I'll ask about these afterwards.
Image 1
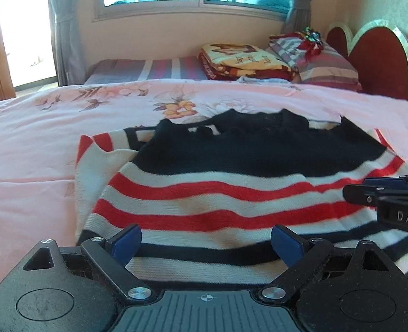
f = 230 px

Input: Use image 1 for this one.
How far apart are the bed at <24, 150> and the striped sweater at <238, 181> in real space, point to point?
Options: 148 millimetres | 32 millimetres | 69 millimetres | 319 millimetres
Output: 319 millimetres
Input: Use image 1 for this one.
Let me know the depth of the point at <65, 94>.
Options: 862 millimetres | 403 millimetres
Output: 403 millimetres
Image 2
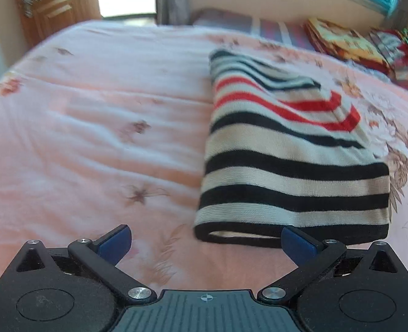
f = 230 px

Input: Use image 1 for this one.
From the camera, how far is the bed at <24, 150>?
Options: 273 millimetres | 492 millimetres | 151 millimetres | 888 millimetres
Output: 273 millimetres
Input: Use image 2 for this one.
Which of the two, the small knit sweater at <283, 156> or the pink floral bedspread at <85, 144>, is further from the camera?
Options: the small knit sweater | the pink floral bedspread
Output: the pink floral bedspread
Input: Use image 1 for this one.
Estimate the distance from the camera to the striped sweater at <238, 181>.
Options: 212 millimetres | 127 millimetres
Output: 212 millimetres
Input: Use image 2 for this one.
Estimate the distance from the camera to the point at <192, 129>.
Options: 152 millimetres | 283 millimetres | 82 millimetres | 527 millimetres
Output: 283 millimetres
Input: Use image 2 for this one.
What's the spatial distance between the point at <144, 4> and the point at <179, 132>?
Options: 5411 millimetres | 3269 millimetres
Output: 3269 millimetres
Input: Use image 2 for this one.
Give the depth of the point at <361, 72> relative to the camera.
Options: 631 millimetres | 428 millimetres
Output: 428 millimetres
